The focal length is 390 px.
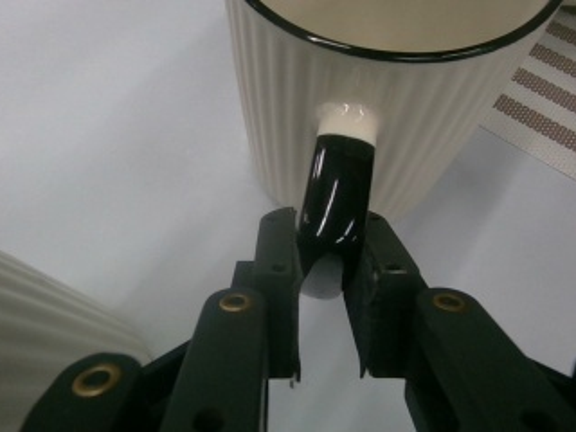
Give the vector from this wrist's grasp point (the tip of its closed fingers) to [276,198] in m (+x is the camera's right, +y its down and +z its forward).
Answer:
(-0.013, -0.015, 0.051)

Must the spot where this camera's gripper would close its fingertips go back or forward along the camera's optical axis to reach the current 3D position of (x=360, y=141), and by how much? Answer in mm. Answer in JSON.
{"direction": "back", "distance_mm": 36}

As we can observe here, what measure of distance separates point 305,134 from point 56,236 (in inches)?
5.18

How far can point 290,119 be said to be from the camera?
0.302 feet

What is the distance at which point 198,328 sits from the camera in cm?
6.4

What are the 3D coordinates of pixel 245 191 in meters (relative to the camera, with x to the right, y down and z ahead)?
(-0.019, -0.011, 0.177)

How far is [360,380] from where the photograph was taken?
14.5 centimetres

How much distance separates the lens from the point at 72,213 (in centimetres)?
17.2

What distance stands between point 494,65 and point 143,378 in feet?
0.272

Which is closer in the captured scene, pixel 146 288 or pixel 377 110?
pixel 377 110

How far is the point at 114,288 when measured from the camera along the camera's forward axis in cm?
15.8

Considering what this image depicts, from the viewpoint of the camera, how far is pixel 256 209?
17.4 centimetres

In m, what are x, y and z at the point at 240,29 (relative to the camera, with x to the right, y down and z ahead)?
(-0.010, -0.041, 0.085)

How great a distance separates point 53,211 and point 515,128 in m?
0.222

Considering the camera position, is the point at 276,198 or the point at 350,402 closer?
the point at 350,402

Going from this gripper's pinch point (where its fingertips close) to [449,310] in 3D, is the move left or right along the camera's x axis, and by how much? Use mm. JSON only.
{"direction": "right", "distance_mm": 20}

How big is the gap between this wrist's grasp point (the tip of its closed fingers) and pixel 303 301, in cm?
5.0

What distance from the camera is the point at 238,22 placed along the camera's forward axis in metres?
0.083

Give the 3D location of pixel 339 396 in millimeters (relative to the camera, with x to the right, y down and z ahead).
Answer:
(19, 66, 142)

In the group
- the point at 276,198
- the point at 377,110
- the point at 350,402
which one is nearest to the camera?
the point at 377,110

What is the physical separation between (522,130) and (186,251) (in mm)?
170

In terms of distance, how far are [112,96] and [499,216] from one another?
7.74 inches

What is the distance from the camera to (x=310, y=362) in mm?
147

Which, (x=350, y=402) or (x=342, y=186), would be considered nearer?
(x=342, y=186)

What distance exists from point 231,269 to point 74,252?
0.068 m

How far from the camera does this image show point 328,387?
143 mm

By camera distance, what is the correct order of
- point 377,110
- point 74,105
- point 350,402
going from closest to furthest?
point 377,110, point 350,402, point 74,105
